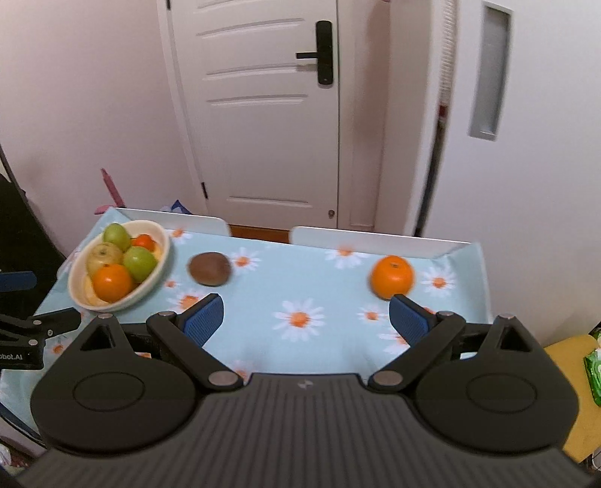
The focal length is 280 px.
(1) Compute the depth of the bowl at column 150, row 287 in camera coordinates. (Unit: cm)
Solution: 35.5 cm or so.
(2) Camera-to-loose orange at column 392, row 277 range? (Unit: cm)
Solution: 32.9 cm from the camera.
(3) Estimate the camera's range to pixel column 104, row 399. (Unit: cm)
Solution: It's about 4.0 cm away.
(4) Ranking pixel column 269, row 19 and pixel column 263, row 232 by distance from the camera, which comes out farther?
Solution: My answer is pixel column 263, row 232.
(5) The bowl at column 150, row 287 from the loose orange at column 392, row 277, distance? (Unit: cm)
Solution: It's about 33.2 cm.
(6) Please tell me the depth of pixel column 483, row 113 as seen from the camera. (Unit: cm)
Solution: Roughly 30.7 cm from the viewpoint.
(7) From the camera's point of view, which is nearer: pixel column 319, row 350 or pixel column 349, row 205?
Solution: Looks like pixel column 319, row 350.
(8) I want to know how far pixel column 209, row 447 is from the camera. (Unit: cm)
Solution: Somewhere near 3.5 cm.
